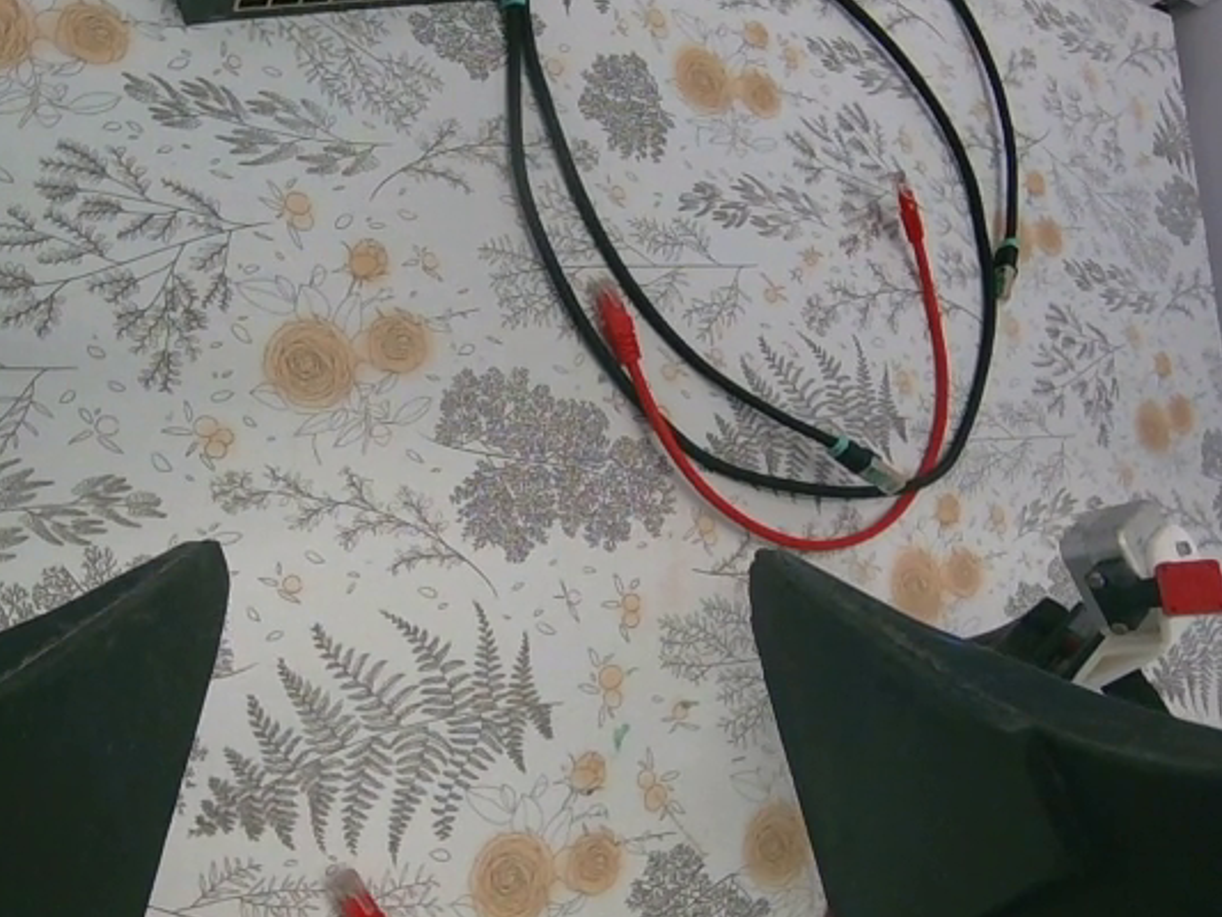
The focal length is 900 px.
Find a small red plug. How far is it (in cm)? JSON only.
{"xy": [615, 322], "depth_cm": 44.0}
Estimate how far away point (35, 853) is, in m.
0.09
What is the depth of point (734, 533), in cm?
46.5
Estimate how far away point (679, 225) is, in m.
0.48
